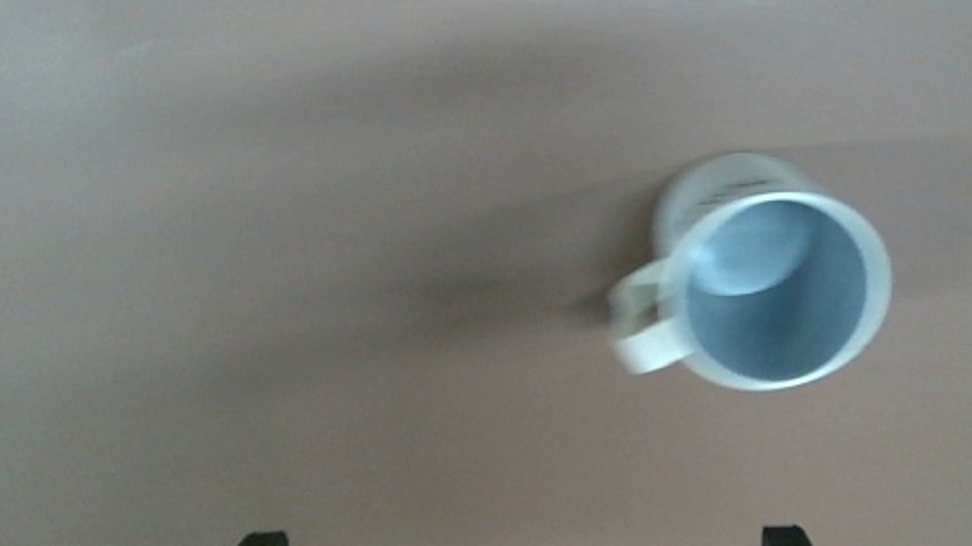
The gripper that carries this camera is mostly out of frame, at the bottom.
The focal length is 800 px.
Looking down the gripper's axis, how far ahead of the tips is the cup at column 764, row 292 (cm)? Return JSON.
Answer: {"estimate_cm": 24.1}
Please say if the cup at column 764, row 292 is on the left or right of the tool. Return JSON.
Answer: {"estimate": "right"}
